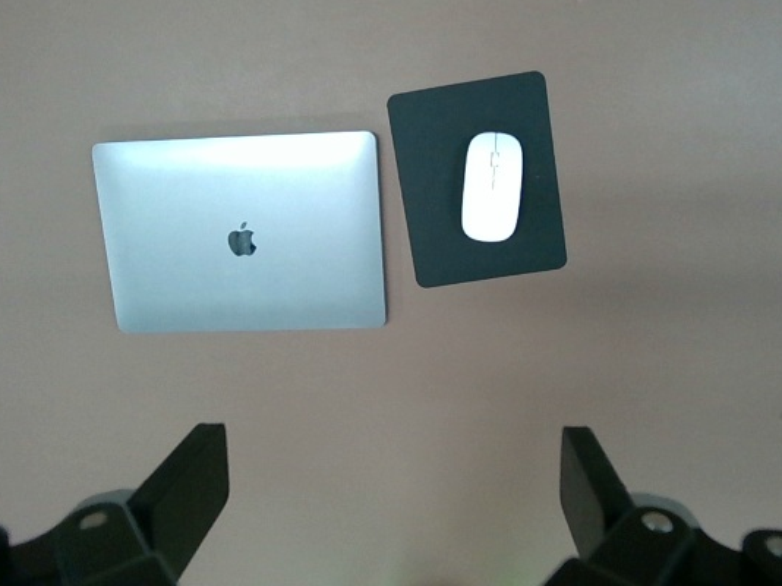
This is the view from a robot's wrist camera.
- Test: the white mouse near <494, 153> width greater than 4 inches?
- no
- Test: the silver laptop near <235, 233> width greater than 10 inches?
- no
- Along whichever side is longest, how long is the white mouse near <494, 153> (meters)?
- It comes to about 0.109 meters.
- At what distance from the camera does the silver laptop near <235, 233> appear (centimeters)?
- Roughly 61.0 centimeters.
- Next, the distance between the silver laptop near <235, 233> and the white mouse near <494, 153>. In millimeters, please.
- About 288 millimeters.
